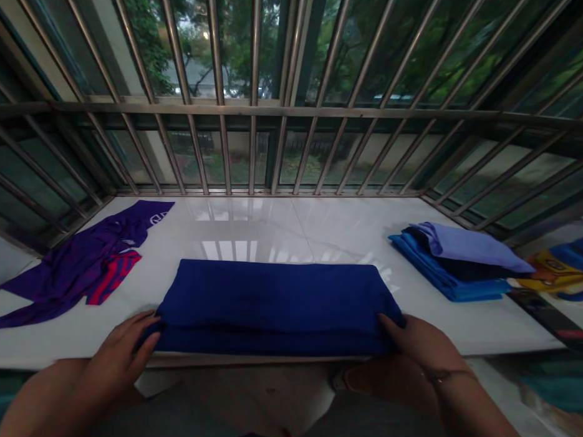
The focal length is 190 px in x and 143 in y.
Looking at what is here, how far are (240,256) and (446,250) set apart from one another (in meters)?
1.122

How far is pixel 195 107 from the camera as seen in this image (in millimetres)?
518

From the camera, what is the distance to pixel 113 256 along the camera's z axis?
461 millimetres

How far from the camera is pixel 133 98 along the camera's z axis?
495 mm

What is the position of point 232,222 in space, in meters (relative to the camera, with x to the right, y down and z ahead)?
(-0.335, 0.031, 1.037)

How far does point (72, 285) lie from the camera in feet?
1.258

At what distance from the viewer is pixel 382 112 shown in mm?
662

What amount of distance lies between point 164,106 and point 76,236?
61.5cm

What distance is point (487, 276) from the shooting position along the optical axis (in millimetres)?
578

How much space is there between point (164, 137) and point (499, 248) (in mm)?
1050

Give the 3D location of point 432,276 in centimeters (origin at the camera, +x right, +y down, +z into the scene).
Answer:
(36.0, 20.1, 60.3)

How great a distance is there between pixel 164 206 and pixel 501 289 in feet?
3.572

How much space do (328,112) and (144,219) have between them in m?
0.781

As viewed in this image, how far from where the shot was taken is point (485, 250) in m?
0.586

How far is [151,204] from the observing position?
0.695 meters

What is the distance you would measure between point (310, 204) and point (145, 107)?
804mm

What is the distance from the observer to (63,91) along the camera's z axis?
433 mm

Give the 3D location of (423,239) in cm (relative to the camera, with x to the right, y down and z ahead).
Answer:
(36.2, 8.0, 64.1)
